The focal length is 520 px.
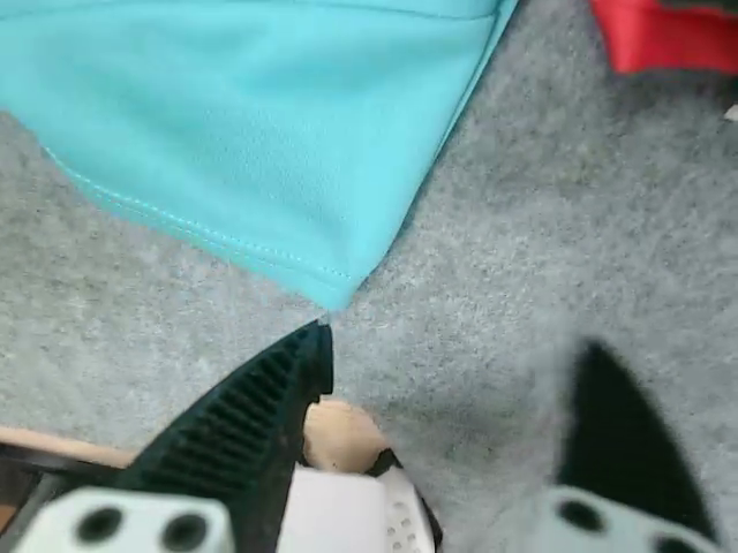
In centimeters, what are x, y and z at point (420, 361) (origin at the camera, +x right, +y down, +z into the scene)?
(2.2, 3.4, 19.4)

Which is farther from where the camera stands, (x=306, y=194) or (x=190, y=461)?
(x=306, y=194)

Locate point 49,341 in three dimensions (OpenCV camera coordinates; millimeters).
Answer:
(-118, 27, 199)

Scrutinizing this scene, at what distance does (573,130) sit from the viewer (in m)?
0.151

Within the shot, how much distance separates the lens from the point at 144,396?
0.211m

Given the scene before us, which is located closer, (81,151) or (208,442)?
(208,442)

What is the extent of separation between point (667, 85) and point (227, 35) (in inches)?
4.75

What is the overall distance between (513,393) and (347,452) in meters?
0.074

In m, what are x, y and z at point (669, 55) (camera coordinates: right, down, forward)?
(0.068, -0.047, 0.116)

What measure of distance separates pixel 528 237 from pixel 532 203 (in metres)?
0.012

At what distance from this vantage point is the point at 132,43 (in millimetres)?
146

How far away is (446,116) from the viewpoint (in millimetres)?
149

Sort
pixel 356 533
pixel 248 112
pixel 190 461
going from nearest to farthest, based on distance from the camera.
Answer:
1. pixel 190 461
2. pixel 248 112
3. pixel 356 533

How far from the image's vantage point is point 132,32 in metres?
0.145

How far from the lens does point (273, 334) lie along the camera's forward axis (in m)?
0.192

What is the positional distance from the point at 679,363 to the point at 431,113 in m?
0.129

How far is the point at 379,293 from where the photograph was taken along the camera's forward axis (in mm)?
181

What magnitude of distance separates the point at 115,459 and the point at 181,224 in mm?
123

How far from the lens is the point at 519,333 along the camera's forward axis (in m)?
0.185

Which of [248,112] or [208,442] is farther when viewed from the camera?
[248,112]

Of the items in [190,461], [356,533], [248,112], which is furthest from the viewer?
[356,533]

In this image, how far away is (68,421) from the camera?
0.721 feet
